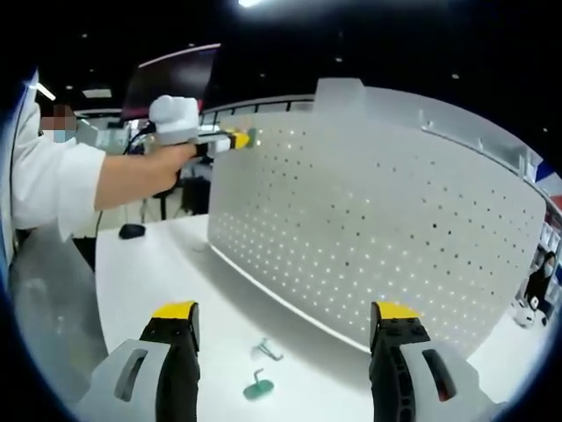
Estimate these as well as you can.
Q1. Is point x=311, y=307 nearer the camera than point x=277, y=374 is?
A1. no

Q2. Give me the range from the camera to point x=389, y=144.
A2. Roughly 210 mm from the viewpoint.

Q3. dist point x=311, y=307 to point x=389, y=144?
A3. Close to 308 mm.

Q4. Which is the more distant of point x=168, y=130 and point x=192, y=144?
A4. Looks like point x=192, y=144.

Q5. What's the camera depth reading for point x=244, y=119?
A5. The camera is 367 mm from point x=244, y=119.

